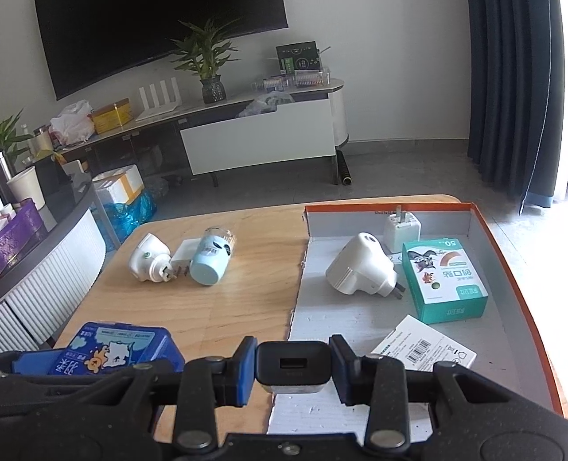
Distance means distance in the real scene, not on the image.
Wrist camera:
Work out how far point (x=87, y=41) is from point (x=138, y=165). -> 2.7 ft
Work out how far point (x=393, y=52) is from point (x=519, y=114). -> 2.3 ft
Work out how far point (x=562, y=295) is from point (x=414, y=56). -> 4.1 ft
Depth reading at point (x=562, y=295)? -> 2.3 ft
How far away does point (x=414, y=56) sit from the point where this was shot? -> 4.5 ft
Can you tell me which is farther away, point (x=393, y=52) or point (x=506, y=270)? -> point (x=393, y=52)
Compute the depth of point (x=519, y=114) in camera coordinates. -> 3.1 ft
distance from camera to point (x=87, y=41)? -> 4.4 ft
